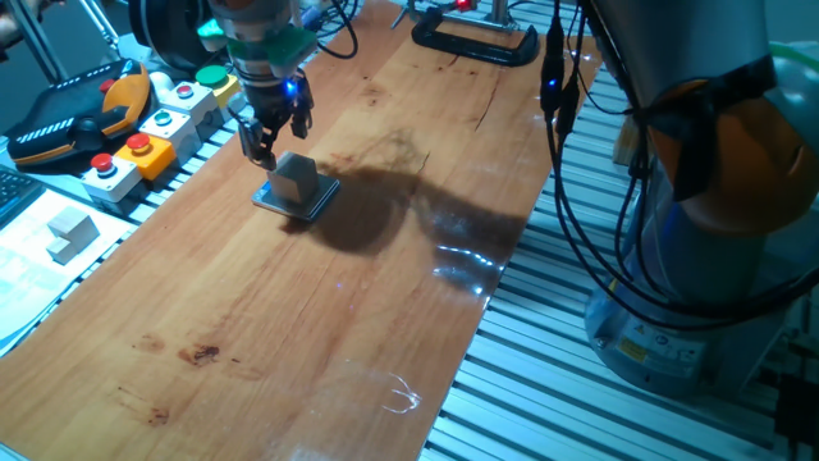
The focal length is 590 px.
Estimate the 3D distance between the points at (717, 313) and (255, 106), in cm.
66.4
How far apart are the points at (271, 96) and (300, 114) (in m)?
0.10
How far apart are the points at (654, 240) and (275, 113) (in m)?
0.56
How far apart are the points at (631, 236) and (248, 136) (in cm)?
54.7
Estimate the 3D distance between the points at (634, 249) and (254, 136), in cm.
54.5
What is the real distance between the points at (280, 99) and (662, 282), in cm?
56.4
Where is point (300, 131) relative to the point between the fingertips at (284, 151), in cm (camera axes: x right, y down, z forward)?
2.3, -3.6, 1.5
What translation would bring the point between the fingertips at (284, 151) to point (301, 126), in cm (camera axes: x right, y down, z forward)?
2.7, -4.3, 0.3
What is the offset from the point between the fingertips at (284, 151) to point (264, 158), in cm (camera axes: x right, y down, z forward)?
-2.0, 1.8, -5.7
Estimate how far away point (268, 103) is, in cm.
84.7
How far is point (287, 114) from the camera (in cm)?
91.6
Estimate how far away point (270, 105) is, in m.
0.85
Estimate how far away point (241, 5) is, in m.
0.71
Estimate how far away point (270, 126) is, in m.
0.89
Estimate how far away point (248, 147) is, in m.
0.89
